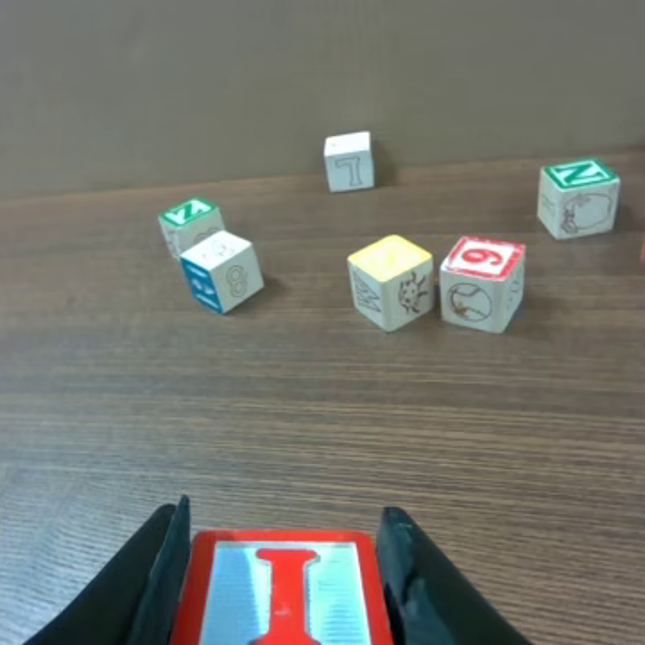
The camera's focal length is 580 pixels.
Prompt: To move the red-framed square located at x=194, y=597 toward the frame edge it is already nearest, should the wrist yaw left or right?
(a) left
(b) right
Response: b

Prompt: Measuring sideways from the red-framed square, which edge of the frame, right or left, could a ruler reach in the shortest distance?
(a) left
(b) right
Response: a

